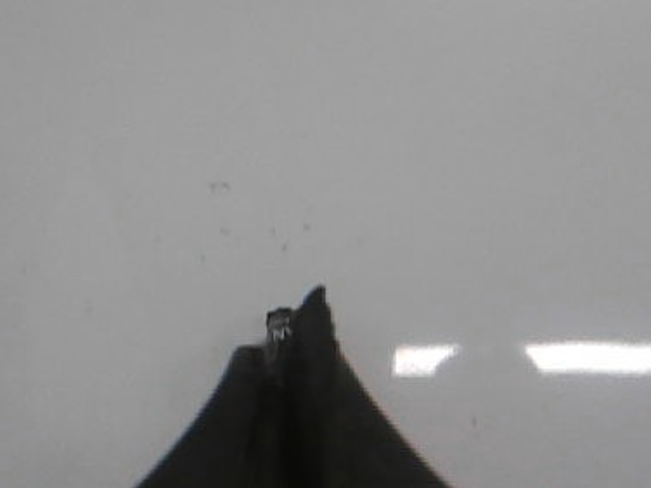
Am I right that the point at x=314, y=334 is closer to the camera than the point at x=125, y=30, or not?
Yes.

does the camera sit more than 100 centimeters from the point at x=47, y=12
No.

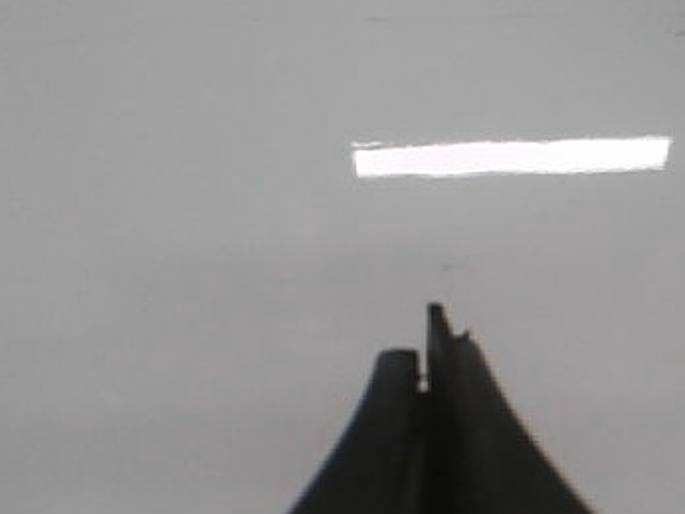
does the camera sit more than 20 centimeters from the point at x=117, y=410
Yes.

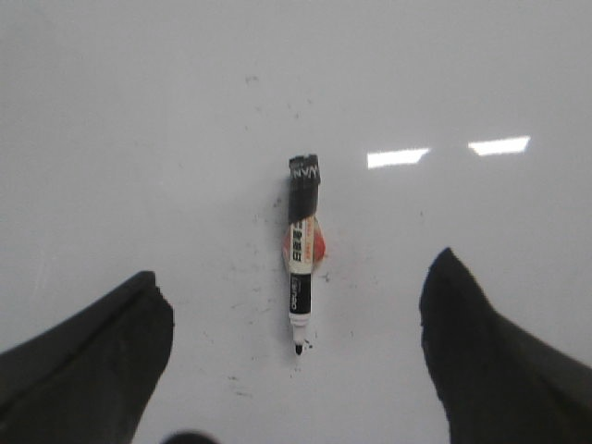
does the camera sit more than 20 centimeters from the board located at x=139, y=112
Yes.

